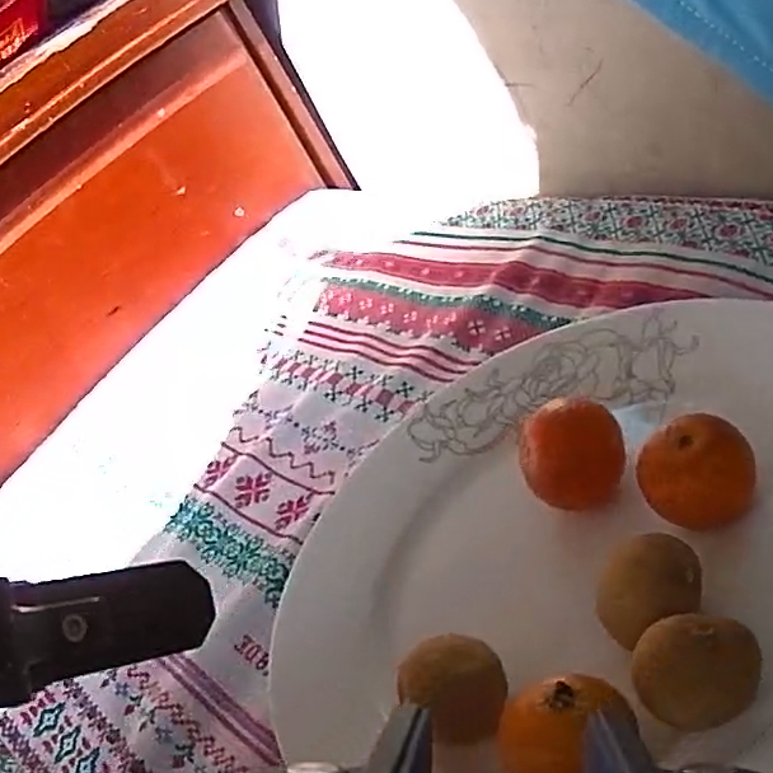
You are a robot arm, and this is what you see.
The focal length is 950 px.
(1) Of two statements, 'the kiwi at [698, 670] is left of the centre' and 'the kiwi is right of the centre', which is false, the second or the first?
Solution: The first.
(2) After applying np.flipud to the image, which would appear lower, the orange at [571, 440] or the kiwi?
Solution: The orange.
(3) Suppose a toy car drives from the orange at [571, 440] straight to the photo's left side. Does it have to cross the middle of the photo?
Solution: Yes.
(4) If a hand at the photo's centre reaches for the orange at [571, 440], does it go right or left?
Solution: Right.
(5) Sliding a ruler held flat across the picture from its bottom edge upward, which of the kiwi or the orange at [571, 440] does the ruler reach first?
Solution: The kiwi.
